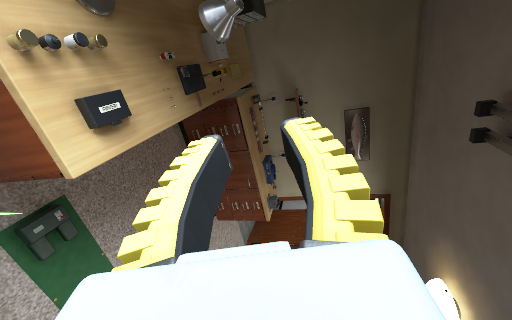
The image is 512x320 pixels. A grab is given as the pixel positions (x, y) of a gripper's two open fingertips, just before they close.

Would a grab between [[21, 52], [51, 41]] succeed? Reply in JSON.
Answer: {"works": false, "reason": "blocked"}

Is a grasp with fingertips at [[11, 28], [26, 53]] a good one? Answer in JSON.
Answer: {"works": true}

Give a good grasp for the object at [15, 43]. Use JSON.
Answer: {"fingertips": [[8, 27], [33, 53]]}

